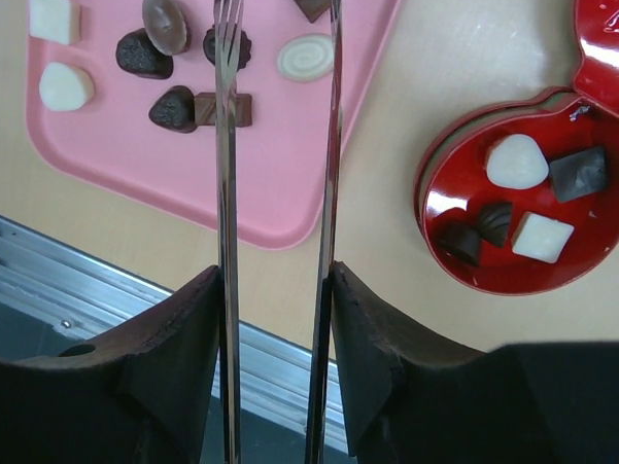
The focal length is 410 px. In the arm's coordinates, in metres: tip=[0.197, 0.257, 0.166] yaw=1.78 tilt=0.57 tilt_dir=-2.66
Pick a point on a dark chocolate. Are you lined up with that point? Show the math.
Dark chocolate: at (579, 175)
Spot straight below the gripper: (318, 185)
Error right in the image ≈ 0.150 m
Error up in the image ≈ 0.015 m
Image right, in the arm's axes = (cos(yaw), sin(yaw)) = (cos(1.78), sin(1.78)) = (-0.208, 0.978)
Image up, in the arm's axes = (-sin(yaw), cos(yaw)) = (-0.978, -0.208)
Move = error right × image right + error up × image up = 0.150 × (-0.208, 0.978) + 0.015 × (-0.978, -0.208) = (-0.046, 0.144) m
New position = tip + move = (0.197, 0.257) + (-0.046, 0.144) = (0.151, 0.401) m
Length of the move = √((-0.046)² + 0.144²) = 0.151 m
Lined up (within 0.02 m)? 0.151 ≥ 0.02, so no
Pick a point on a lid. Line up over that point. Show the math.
Lid: at (596, 3)
Spot straight below the gripper: (318, 185)
Error right in the image ≈ 0.137 m
Error up in the image ≈ 0.101 m
Image right, in the arm's axes = (cos(yaw), sin(yaw)) = (cos(1.78), sin(1.78)) = (-0.208, 0.978)
Image up, in the arm's axes = (-sin(yaw), cos(yaw)) = (-0.978, -0.208)
Move = error right × image right + error up × image up = 0.137 × (-0.208, 0.978) + 0.101 × (-0.978, -0.208) = (-0.127, 0.113) m
New position = tip + move = (0.197, 0.257) + (-0.127, 0.113) = (0.070, 0.370) m
Length of the move = √((-0.127)² + 0.113²) = 0.170 m
Lined up before the move (within 0.02 m)? 0.170 ≥ 0.02, so no
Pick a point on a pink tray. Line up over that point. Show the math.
Pink tray: at (107, 144)
Spot straight below the gripper: (318, 185)
Error right in the image ≈ -0.153 m
Error up in the image ≈ 0.026 m
Image right, in the arm's axes = (cos(yaw), sin(yaw)) = (cos(1.78), sin(1.78)) = (-0.208, 0.978)
Image up, in the arm's axes = (-sin(yaw), cos(yaw)) = (-0.978, -0.208)
Move = error right × image right + error up × image up = -0.153 × (-0.208, 0.978) + 0.026 × (-0.978, -0.208) = (0.006, -0.155) m
New position = tip + move = (0.197, 0.257) + (0.006, -0.155) = (0.203, 0.102) m
Length of the move = √(0.006² + (-0.155)²) = 0.155 m
Lined up before the move (within 0.02 m)? 0.155 ≥ 0.02, so no
